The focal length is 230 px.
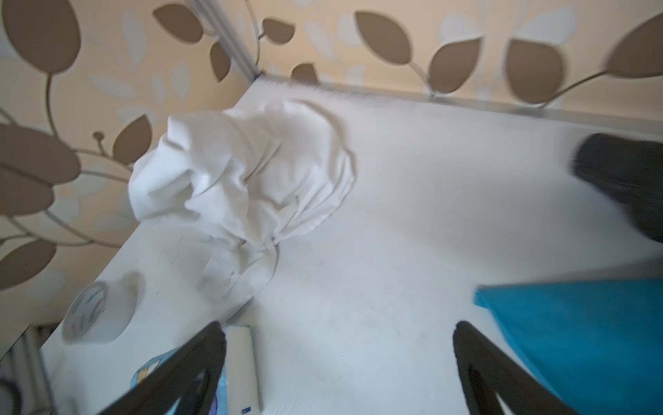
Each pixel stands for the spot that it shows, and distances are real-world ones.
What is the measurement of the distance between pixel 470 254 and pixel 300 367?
23.5 cm

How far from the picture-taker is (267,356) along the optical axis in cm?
29.4

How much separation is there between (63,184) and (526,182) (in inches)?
32.39

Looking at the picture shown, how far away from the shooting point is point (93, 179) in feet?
1.68

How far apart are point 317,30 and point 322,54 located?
42mm

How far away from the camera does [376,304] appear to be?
0.919 ft

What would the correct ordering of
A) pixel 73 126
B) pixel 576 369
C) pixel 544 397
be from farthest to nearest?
1. pixel 73 126
2. pixel 576 369
3. pixel 544 397

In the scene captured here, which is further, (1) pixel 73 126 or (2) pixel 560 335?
(1) pixel 73 126

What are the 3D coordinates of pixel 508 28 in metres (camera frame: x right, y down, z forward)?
(0.216, -0.203, 0.289)

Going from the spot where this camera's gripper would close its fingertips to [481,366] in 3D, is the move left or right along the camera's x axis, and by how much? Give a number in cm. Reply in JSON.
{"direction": "right", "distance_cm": 5.2}

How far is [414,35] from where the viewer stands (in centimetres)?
35.7

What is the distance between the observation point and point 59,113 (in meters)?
0.44

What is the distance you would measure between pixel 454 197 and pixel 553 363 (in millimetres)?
176

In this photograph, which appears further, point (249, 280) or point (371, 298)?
point (249, 280)

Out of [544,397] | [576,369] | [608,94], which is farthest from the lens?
[608,94]

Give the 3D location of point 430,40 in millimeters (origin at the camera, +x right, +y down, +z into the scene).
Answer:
(142, -227, 348)

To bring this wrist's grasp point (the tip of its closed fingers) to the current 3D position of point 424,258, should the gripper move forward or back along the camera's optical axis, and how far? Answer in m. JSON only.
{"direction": "forward", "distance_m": 0.191}

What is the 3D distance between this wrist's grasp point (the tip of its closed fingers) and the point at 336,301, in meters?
0.21

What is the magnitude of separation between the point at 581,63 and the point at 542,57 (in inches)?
1.59

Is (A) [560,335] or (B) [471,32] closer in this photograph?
(A) [560,335]

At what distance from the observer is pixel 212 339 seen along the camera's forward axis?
0.253 ft

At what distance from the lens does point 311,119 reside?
1.464 ft

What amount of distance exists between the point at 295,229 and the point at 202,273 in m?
0.17

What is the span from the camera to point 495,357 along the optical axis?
0.08 metres

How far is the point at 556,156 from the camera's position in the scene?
29.0 cm

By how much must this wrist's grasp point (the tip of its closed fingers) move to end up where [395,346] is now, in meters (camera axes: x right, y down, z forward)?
(0.068, 0.098, 0.162)

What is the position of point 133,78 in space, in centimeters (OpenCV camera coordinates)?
(-44.1, -25.4, 50.7)
